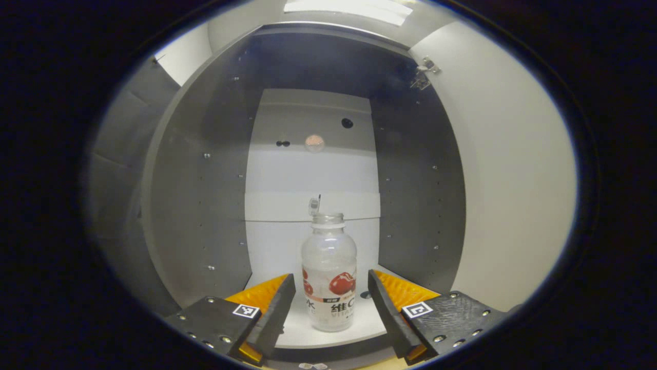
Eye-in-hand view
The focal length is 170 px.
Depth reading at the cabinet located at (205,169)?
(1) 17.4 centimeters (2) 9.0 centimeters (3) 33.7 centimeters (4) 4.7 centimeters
(1)
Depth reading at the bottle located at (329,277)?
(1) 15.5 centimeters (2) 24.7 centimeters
(1)
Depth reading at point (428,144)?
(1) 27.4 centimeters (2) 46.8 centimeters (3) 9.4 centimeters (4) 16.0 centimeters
(1)
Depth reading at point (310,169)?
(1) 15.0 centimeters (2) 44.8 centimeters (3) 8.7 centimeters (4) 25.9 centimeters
(2)
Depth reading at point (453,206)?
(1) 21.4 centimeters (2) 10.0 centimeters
(1)
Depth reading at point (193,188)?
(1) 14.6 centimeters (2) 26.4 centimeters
(1)
